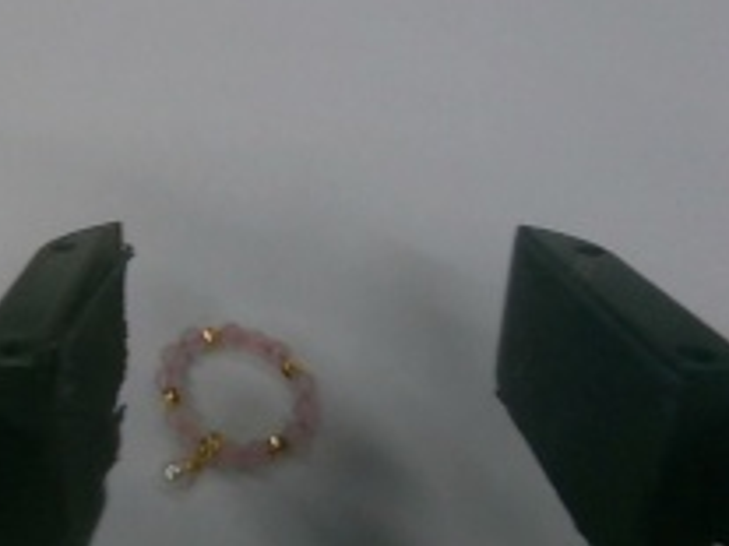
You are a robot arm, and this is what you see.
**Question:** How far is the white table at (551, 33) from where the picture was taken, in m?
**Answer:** Roughly 0.180 m from the viewpoint.

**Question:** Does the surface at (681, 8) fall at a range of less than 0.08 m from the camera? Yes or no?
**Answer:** no

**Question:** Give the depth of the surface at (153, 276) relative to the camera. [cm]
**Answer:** Depth: 14.2 cm.

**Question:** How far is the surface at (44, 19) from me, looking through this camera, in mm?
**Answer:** That's 171 mm.

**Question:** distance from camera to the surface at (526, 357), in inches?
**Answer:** Close to 3.9 in.

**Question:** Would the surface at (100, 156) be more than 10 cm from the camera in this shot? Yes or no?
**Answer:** yes

